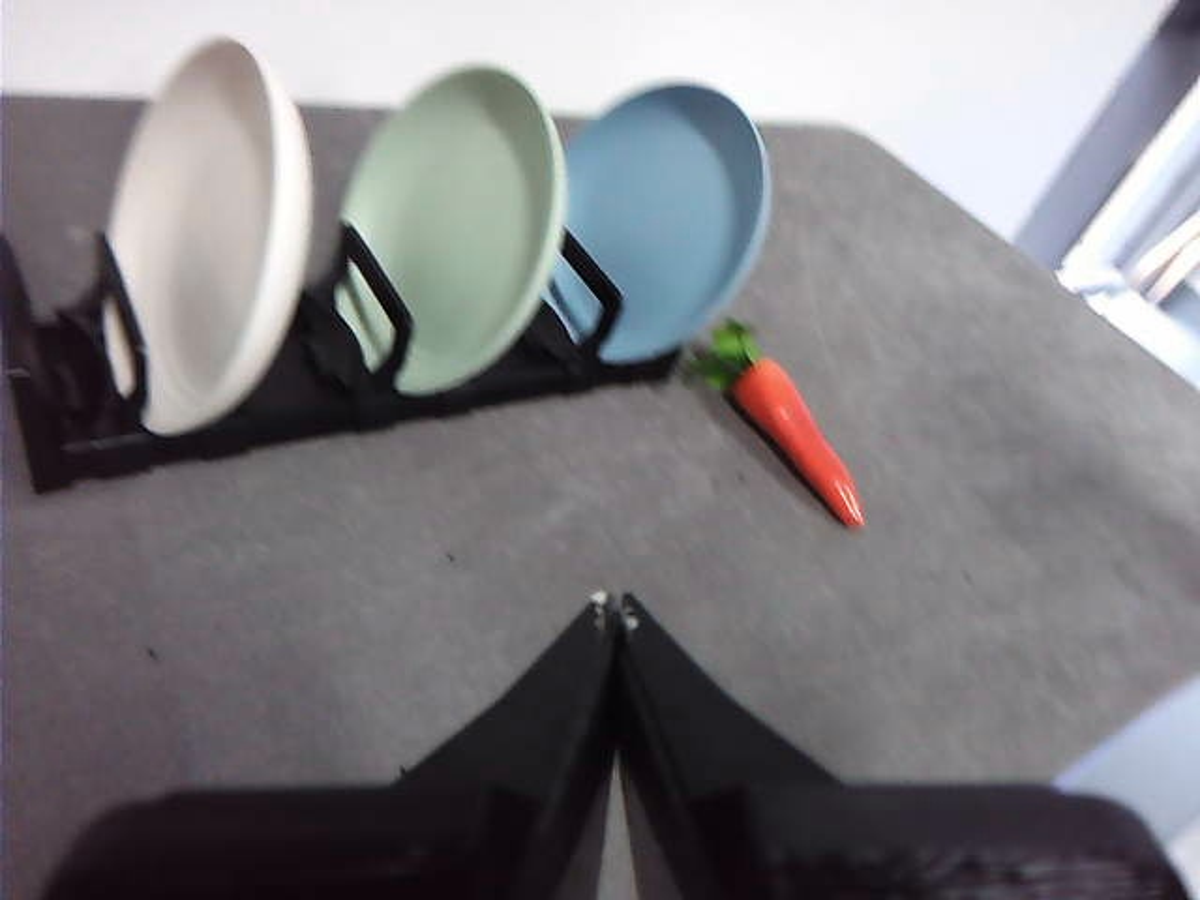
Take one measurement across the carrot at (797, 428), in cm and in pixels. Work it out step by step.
Real size: about 15.2 cm
Endpoints: (712, 341), (856, 489)
Size in the image = sqrt((856 - 712)^2 + (489 - 341)^2) = 206 px
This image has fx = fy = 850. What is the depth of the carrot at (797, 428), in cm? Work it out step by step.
Distance from the camera = focal length * real size / size in the image = 850 * 15.2 / 206 = 62.7 cm
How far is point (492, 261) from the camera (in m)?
0.503
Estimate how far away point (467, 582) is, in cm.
45.3
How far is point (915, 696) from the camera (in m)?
0.489
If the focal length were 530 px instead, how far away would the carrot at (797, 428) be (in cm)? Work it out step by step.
Distance from the camera = focal length * real size / size in the image = 530 * 15.2 / 206 = 39.1 cm
